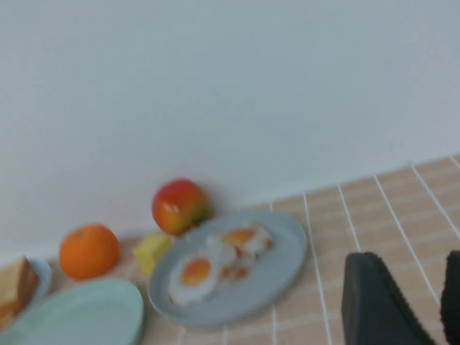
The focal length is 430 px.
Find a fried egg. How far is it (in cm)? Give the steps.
Pixel: (204, 269)
Opposite edges: (170, 299), (233, 247)
Apparent size = √((233 − 170)² + (299 − 247)²) = 82 px
True size ≈ 9.0 cm
Depth = focal length × true size ÷ apparent size = 430 × 9.0 ÷ 82 = 47.2 cm
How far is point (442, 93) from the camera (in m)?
0.54
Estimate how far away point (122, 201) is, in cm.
64.3
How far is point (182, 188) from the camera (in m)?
0.58
